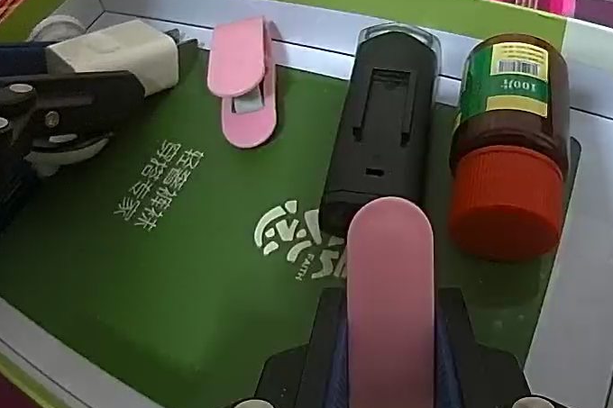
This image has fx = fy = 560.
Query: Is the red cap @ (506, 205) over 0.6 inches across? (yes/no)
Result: yes
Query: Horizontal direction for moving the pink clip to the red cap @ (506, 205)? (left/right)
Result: right
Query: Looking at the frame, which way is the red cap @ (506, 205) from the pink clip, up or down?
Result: up
